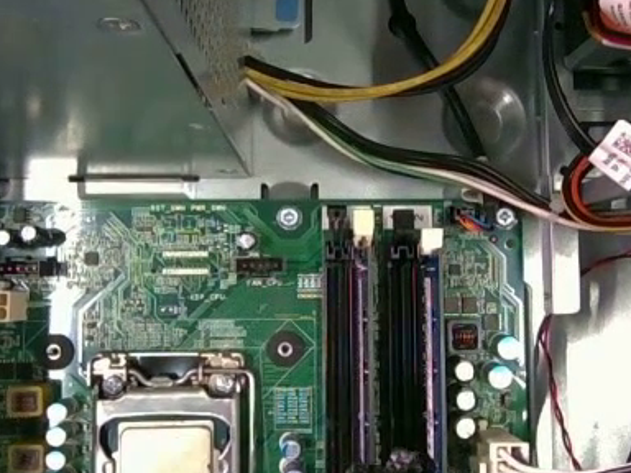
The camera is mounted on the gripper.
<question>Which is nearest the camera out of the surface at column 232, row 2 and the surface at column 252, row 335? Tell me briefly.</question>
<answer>Looks like the surface at column 232, row 2.</answer>
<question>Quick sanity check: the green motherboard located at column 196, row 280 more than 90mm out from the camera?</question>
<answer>Yes</answer>
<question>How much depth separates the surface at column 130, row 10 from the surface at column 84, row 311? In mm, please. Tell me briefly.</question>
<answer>by 130mm</answer>
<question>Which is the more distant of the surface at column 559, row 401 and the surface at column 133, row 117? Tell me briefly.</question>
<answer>Farther: the surface at column 559, row 401</answer>
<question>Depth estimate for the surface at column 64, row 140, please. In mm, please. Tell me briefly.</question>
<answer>Estimated at 168mm.</answer>
